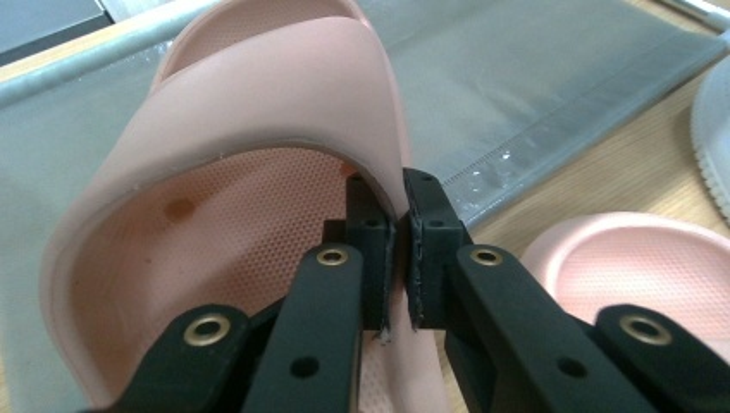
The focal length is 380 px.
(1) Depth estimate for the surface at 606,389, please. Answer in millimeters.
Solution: 47 millimeters or so.
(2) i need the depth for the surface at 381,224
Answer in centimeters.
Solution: I'd estimate 8.7 centimeters.
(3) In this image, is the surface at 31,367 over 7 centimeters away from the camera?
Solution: yes
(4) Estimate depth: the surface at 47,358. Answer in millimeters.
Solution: About 165 millimeters.
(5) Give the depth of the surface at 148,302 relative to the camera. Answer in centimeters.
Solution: I'd say 12.1 centimeters.
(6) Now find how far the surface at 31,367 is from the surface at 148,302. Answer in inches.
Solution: 3.8 inches
